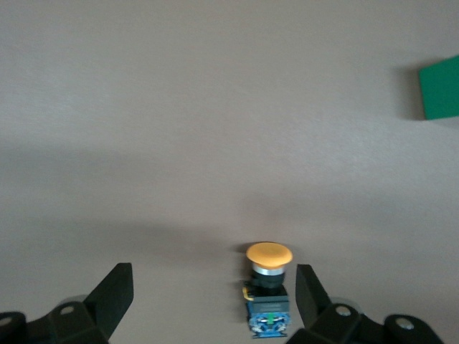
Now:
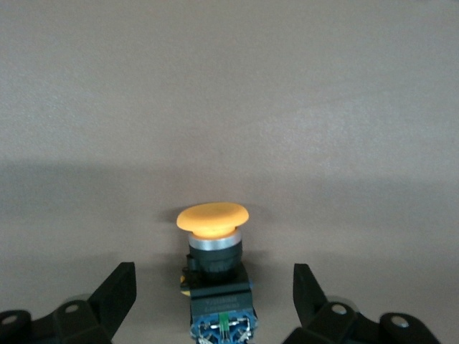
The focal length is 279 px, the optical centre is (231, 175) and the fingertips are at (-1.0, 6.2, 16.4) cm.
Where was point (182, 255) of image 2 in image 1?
[249, 275]
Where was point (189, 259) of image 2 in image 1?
[253, 278]
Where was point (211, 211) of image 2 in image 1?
[269, 250]
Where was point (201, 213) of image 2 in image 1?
[262, 251]
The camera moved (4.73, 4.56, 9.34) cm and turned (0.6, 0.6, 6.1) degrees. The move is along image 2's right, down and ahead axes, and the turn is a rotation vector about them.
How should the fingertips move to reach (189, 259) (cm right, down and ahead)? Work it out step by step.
In image 1: (253, 278)
Lens distortion: small
Corrected for the turn = (253, 278) rotated by (-0.6, -0.6, -6.1) degrees = (261, 278)
Disparity in x = 261 - 189 = 72 px
Pixels from centre = 261 - 231 = 30 px
Depth = (focal length · move right - pixels from centre · move ahead) / disparity = (279 · 4.73 - 30 · 9.34) / 72 = (1319.67 - 280.2) / 72 = 1039.47 / 72 = 14.4 cm
Right of the camera = (x - centre x) · depth / focal length = (189 - 231) · 14.4 / 279 = -2.2 cm
Down from the camera = (y - centre y) · depth / focal length = (259 - 175) · 14.4 / 279 = 4.3 cm
From the fingertips = (right, down, depth) - fingertips = (-2.2, 4.3, 14.4) - (-1.0, 6.2, 16.4) = (-1.2, -1.9, -2.0) cm
If I closed now, would that point be between the fingertips? no
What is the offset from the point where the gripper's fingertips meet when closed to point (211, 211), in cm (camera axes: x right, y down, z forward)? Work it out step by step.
In image 1: (269, 250)
Lens distortion: small
Corrected for the turn = (269, 250) rotated by (-0.6, -0.6, -6.1) degrees = (274, 249)
Disparity in x = 274 - 211 = 63 px
Pixels from centre = 274 - 231 = 43 px
Depth = (focal length · move right - pixels from centre · move ahead) / disparity = (279 · 4.73 - 43 · 9.34) / 63 = (1319.67 - 401.62) / 63 = 918.05 / 63 = 14.6 cm
Right of the camera = (x - centre x) · depth / focal length = (211 - 231) · 14.6 / 279 = -1.0 cm
Down from the camera = (y - centre y) · depth / focal length = (211 - 175) · 14.6 / 279 = 1.9 cm
From the fingertips = (right, down, depth) - fingertips = (-1.0, 1.9, 14.6) - (-1.0, 6.2, 16.4) = (0.0, -4.3, -1.8) cm
If I closed now, would that point be between the fingertips? no
